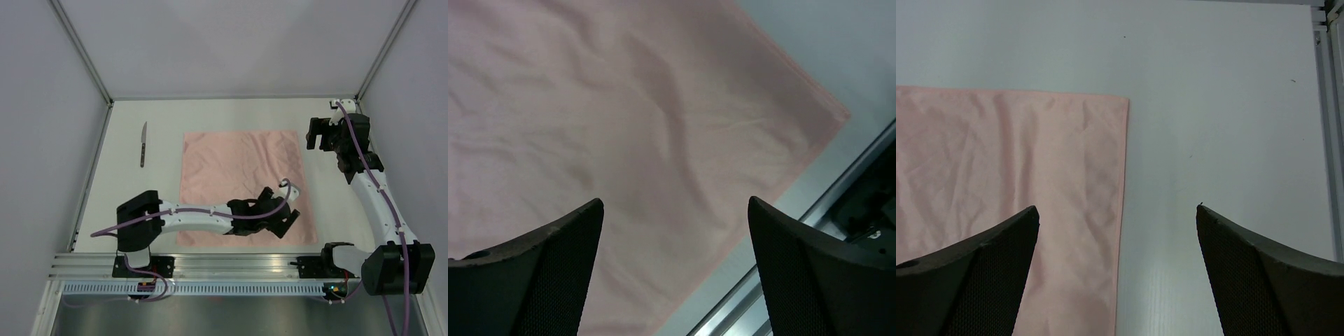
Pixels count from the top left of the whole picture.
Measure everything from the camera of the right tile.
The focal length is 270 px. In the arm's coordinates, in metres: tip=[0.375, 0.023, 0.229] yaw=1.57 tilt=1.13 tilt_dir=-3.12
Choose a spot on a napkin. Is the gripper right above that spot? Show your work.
Napkin: pixel (1001, 175)
Where the gripper would land: (1124, 228)
Offset right in the image ~ -0.168 m
Offset up in the image ~ 0.072 m
Image right, in the arm's axes = (cos(yaw), sin(yaw)) = (cos(1.57), sin(1.57)) = (0.001, 1.000)
Image up, in the arm's axes = (-sin(yaw), cos(yaw)) = (-1.000, 0.001)
Move = offset right * image right + offset up * image up = -0.168 * (0.001, 1.000) + 0.072 * (-1.000, 0.001) = (-0.072, -0.168) m
New position = tip + move = (0.375, 0.023) + (-0.072, -0.168) = (0.303, -0.145) m
Length of the move = sqrt((-0.072)**2 + (-0.168)**2) = 0.183 m
Lined up (within 0.02 m)? 0.183 >= 0.02, so no
